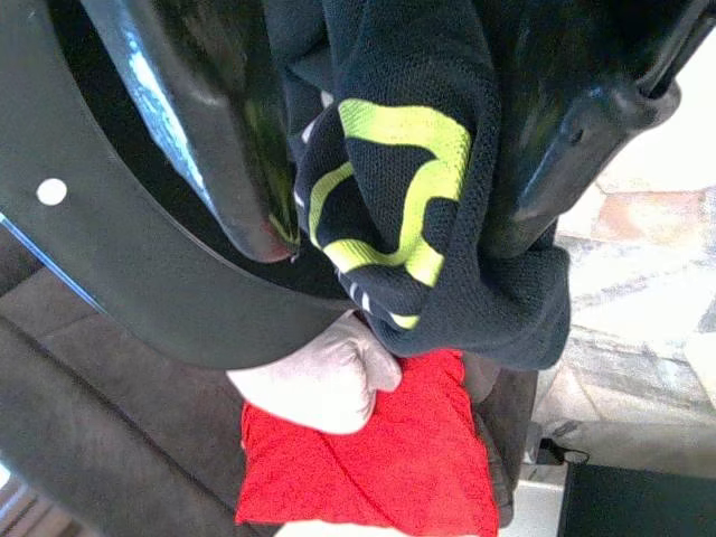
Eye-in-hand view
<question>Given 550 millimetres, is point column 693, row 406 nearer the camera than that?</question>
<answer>no</answer>
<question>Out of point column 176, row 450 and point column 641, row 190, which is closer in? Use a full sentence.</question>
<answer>Measured from the camera, the closer of point column 176, row 450 and point column 641, row 190 is point column 641, row 190.</answer>
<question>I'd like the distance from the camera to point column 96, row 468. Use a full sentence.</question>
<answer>From the viewpoint of this photo, point column 96, row 468 is 936 millimetres away.</answer>
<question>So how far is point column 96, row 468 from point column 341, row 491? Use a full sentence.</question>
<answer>Point column 96, row 468 and point column 341, row 491 are 530 millimetres apart.</answer>
